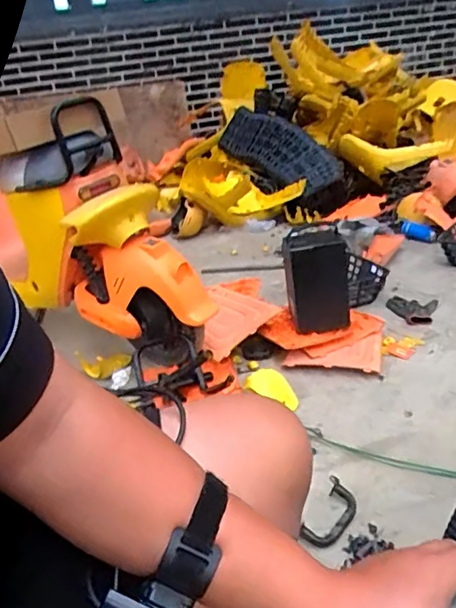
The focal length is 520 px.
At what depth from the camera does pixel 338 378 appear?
1438 millimetres

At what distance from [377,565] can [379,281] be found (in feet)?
5.08

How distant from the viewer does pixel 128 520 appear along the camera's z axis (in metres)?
0.35

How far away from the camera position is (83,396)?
0.36 m

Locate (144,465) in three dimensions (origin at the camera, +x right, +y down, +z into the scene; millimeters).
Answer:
(-58, 112, 361)

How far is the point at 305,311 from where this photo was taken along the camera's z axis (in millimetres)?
1600

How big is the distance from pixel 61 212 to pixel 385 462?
3.299 feet

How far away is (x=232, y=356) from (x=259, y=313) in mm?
156

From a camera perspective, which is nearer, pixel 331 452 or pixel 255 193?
pixel 331 452

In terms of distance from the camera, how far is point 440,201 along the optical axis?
255.2 centimetres

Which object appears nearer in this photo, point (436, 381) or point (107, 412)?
point (107, 412)

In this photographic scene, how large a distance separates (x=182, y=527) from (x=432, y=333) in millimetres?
1396

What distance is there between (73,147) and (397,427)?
1085mm

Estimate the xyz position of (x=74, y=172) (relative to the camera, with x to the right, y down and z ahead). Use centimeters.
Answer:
(-40.6, -34.9, 137.0)

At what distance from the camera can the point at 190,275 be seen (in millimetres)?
1383

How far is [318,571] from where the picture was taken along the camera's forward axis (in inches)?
14.16

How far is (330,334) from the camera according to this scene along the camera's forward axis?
61.35 inches

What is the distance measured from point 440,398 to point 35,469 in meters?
1.13

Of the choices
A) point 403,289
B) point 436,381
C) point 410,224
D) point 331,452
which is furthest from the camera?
point 410,224

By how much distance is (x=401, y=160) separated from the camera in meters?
2.67

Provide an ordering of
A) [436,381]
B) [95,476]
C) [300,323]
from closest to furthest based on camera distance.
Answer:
[95,476]
[436,381]
[300,323]

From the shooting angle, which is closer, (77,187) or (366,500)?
(366,500)

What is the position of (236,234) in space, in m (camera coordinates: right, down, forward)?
(0.047, -0.374, 2.792)
